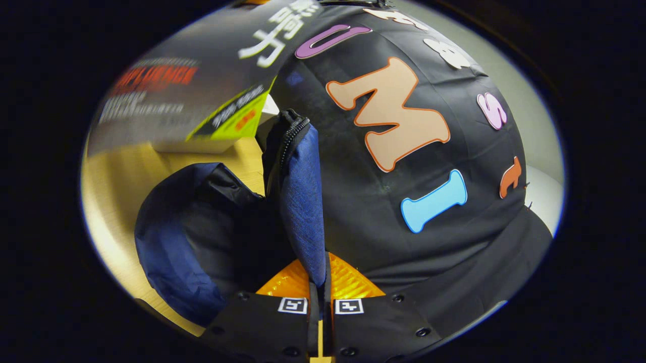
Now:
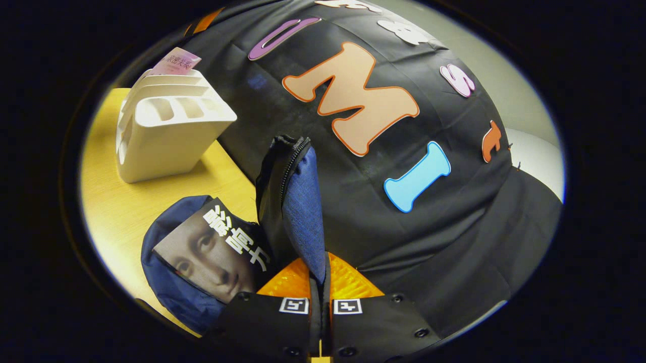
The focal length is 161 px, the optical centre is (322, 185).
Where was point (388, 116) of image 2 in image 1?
[419, 138]
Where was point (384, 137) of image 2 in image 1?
[411, 157]
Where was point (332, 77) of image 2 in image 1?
[374, 90]
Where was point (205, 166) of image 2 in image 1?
[236, 152]
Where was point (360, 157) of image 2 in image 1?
[385, 173]
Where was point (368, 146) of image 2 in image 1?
[395, 163]
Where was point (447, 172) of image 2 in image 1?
[462, 202]
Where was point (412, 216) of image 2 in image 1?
[420, 237]
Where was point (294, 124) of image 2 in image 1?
[329, 129]
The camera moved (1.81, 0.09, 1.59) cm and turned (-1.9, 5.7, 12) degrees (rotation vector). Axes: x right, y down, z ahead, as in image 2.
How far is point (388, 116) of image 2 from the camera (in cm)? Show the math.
Same point in image 1: (419, 138)
Lens distortion: too large to triangulate
Depth by eye: about 42.0 cm
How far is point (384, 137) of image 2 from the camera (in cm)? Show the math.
Same point in image 1: (411, 157)
Lens distortion: too large to triangulate
Depth by eye: about 45.2 cm
